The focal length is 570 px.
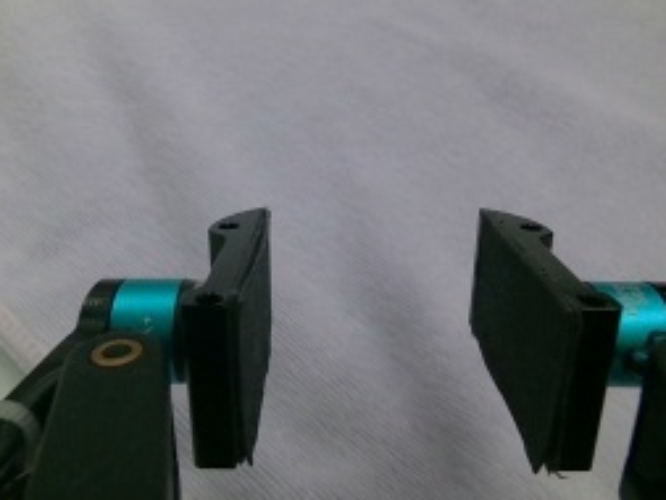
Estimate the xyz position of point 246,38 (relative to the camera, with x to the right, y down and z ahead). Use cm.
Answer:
(-3.4, -8.2, 21.7)

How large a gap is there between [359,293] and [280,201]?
39mm

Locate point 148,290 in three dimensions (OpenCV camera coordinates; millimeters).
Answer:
(-26, 6, 81)

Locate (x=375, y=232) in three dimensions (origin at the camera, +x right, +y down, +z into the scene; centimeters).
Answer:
(1.2, -0.5, 17.2)

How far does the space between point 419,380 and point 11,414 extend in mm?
103

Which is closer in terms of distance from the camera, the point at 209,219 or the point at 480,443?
the point at 480,443

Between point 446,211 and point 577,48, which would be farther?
point 577,48

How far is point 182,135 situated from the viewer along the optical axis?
186 millimetres

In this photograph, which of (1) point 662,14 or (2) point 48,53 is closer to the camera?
(2) point 48,53

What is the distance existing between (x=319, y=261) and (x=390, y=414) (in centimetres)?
4.7

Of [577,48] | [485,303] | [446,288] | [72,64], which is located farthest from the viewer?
[577,48]

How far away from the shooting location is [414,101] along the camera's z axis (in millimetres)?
204

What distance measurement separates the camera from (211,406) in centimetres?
7.6

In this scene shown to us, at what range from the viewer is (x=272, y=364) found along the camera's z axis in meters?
0.15

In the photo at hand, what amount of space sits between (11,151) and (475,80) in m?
0.16

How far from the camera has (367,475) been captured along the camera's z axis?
13.4 centimetres

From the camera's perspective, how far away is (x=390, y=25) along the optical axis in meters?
0.23

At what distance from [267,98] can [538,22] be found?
123 mm

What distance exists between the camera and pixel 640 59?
0.753 ft

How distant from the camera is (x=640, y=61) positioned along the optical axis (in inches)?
9.01

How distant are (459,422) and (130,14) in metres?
0.19

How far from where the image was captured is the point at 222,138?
18.7 centimetres

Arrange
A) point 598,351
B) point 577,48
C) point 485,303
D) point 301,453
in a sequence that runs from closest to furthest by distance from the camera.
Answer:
point 598,351 < point 485,303 < point 301,453 < point 577,48
